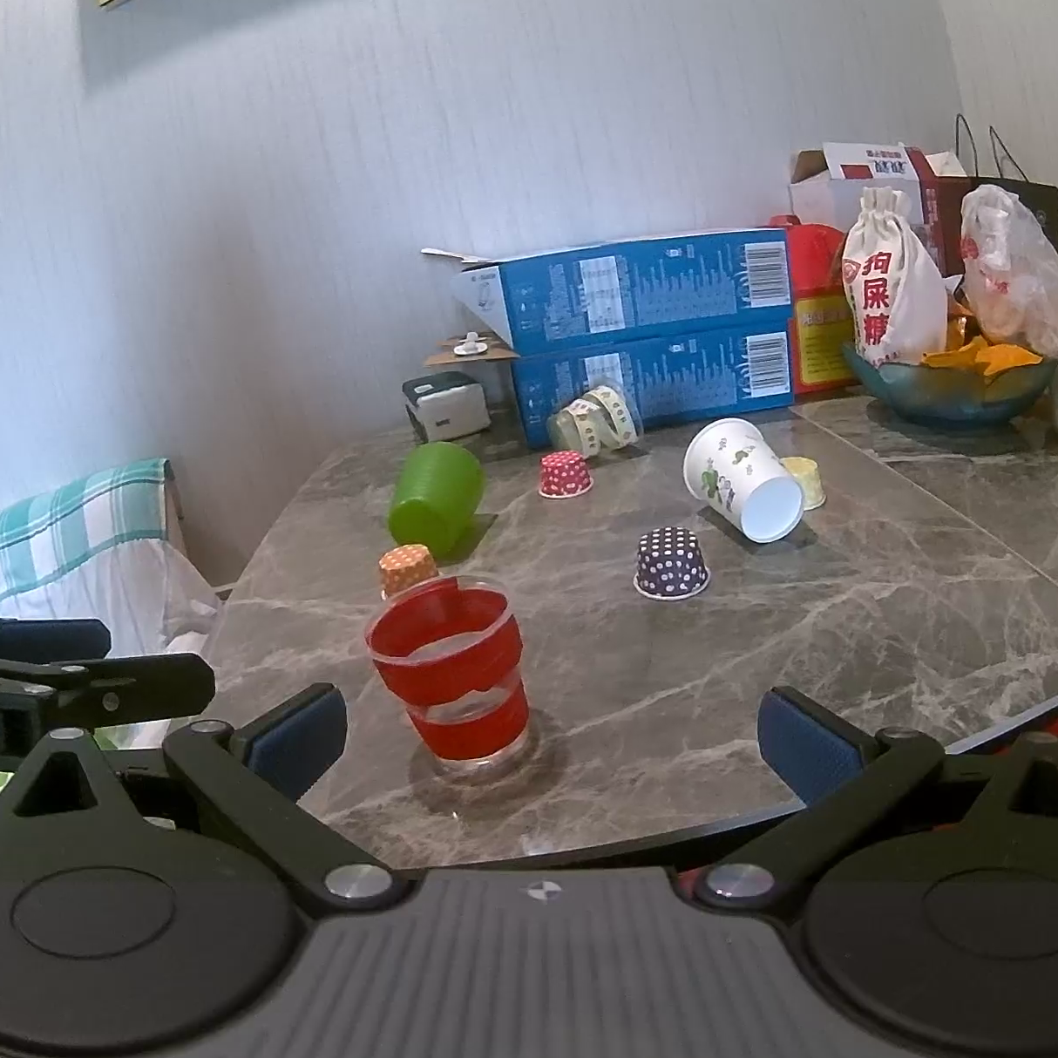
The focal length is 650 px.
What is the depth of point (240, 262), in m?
0.785
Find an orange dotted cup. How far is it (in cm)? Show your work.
Pixel: (403, 566)
Edges: (380, 578), (432, 554)
Size in pixels = √((432 - 380)² + (578 - 554)²) = 57 px
True size ≈ 4.0 cm
Depth = focal length × true size / size in pixels = 650 × 4.0 / 57 = 45.6 cm
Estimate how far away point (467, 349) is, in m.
0.699
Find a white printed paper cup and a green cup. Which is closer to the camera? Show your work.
White printed paper cup: pixel (733, 471), depth ≈ 42.6 cm
Green cup: pixel (437, 495), depth ≈ 48.2 cm
Comparison: 42.6 < 48.2
Closer to the camera: white printed paper cup
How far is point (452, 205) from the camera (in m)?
0.794
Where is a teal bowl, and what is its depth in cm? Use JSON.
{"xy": [932, 396], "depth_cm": 51.2}
